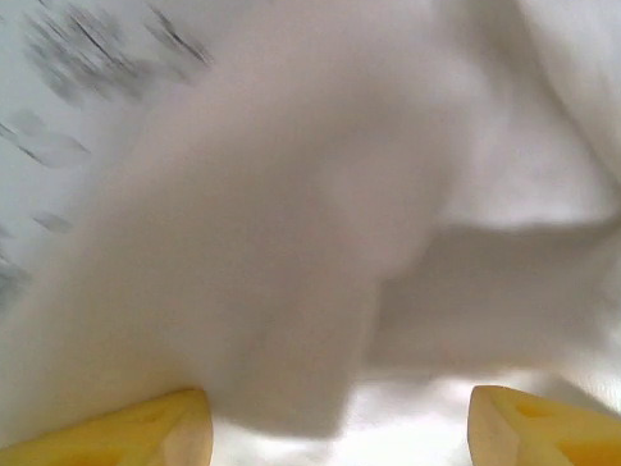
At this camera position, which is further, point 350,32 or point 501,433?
point 350,32

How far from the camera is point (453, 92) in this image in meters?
0.11

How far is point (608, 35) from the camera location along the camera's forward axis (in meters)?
0.10

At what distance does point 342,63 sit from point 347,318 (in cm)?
5.3

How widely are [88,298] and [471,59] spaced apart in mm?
95

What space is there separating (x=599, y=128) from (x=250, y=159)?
0.08m

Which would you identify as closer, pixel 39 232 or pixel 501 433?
pixel 501 433

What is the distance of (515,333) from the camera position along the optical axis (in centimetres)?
11.6

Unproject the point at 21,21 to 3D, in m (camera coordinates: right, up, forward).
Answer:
(-0.054, 0.040, 0.095)

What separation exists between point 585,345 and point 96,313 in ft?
0.36

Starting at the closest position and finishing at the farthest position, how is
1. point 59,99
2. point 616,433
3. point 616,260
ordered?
point 616,433 < point 59,99 < point 616,260

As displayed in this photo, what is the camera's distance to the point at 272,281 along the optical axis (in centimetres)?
10.3

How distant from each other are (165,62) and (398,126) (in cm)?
4.9

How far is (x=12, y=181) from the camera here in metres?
0.10

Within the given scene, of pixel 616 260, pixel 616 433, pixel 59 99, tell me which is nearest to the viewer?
pixel 616 433

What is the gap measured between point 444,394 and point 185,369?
57 millimetres

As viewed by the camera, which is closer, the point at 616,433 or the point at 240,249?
the point at 616,433

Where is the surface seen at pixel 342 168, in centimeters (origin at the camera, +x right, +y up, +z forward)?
(0.7, 1.3, 10.3)

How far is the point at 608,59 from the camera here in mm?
106

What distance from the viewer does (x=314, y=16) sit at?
0.10 metres

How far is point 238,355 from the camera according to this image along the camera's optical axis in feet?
0.34

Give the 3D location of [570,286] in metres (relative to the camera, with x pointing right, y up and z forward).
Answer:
(0.063, -0.013, 0.117)

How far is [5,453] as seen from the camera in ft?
0.23
